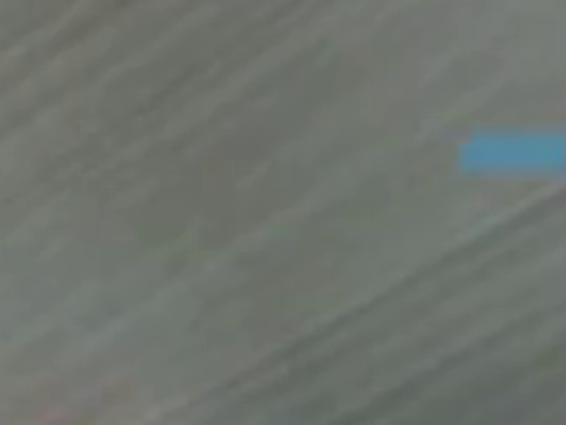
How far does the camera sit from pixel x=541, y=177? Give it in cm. 28.1 centimeters.
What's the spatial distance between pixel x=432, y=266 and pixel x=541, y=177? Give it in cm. 2.9 centimeters.
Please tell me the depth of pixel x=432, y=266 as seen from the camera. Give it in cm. 28.2 centimeters.
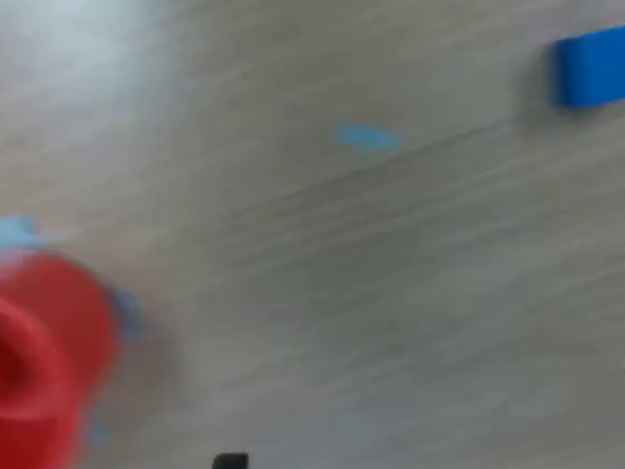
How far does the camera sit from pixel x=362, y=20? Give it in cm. 26.4 centimeters.
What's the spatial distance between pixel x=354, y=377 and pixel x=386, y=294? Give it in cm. 4.2 centimeters.
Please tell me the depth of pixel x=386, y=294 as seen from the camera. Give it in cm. 29.2 centimeters.
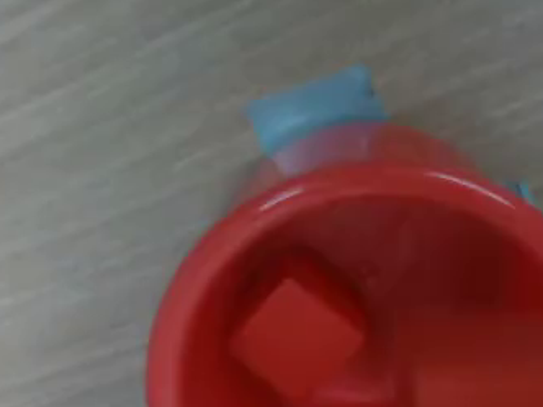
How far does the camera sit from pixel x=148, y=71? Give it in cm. 26.1 centimeters.
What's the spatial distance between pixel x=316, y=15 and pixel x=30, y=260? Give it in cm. 10.4 centimeters.
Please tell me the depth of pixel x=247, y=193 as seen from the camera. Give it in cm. 22.1 centimeters.
